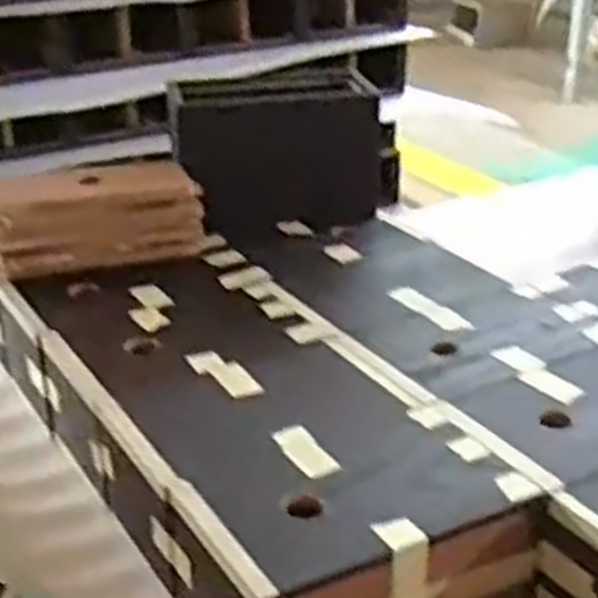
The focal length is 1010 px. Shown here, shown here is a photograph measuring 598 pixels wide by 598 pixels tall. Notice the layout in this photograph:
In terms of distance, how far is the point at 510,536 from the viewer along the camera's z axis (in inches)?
25.86

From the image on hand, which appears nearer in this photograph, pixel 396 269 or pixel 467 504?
pixel 467 504

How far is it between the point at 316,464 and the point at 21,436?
14.73 inches

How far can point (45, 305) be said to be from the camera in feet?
3.11

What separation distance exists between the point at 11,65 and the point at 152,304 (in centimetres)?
89.5

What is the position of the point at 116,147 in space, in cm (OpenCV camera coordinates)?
(-30.5, -25.0, 173.3)

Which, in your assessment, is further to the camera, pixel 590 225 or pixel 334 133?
pixel 590 225

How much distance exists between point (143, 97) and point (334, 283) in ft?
2.90

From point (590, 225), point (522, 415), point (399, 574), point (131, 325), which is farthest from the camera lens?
point (590, 225)

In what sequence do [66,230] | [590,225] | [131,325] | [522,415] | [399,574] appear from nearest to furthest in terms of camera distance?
[399,574]
[522,415]
[131,325]
[66,230]
[590,225]

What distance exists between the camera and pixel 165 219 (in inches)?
40.06

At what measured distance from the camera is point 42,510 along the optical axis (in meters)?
0.85

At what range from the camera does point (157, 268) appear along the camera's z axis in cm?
103.4

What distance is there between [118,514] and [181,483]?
0.482 ft

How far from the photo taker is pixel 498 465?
0.69m

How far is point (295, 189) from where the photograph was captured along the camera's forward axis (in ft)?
3.68

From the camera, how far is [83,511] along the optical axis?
84.0 centimetres

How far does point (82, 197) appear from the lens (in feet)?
3.29

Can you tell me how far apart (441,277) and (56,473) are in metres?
0.41

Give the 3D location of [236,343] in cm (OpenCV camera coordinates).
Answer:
(-5.3, 3.9, 86.9)

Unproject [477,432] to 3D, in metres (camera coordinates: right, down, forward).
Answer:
(0.131, 0.098, 0.738)

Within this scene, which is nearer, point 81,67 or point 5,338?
point 5,338

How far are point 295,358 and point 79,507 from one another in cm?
22.3
